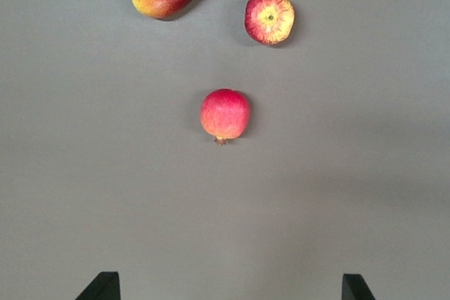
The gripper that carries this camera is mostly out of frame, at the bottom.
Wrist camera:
**tool tip to the apple at (269, 12), in tool frame
[1] left by 3.0 cm, then up by 22.2 cm, then forward by 38.3 cm
[2] left by 3.0 cm, then down by 22.2 cm, then forward by 38.3 cm
[3] right by 3.0 cm, then down by 22.2 cm, then forward by 38.3 cm
[4] right by 3.0 cm, then up by 22.2 cm, then forward by 38.3 cm**
4

**Gripper needs to go left or right to reach the pomegranate at (226, 109)?
[1] right
[2] left**
2

**Going by the picture from the wrist, should the gripper shift up or shift down to point at the pomegranate at (226, 109)?
[1] up
[2] down**
1

